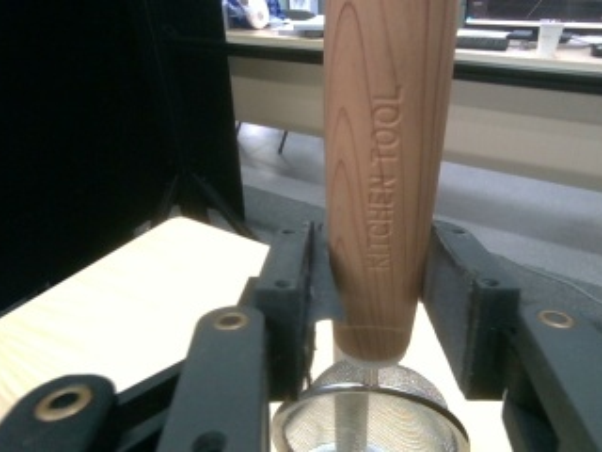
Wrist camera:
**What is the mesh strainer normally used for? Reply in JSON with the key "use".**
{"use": "straining or sifting food"}

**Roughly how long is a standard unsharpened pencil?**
About 19 cm

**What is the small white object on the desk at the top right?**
A white cup

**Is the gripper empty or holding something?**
The gripper is holding something.

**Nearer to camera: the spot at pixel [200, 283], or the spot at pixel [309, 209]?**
The spot at pixel [200, 283]

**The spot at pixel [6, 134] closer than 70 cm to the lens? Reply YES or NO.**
NO

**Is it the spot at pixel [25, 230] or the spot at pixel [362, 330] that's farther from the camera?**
The spot at pixel [25, 230]

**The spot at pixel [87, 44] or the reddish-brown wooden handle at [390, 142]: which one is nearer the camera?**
The reddish-brown wooden handle at [390, 142]

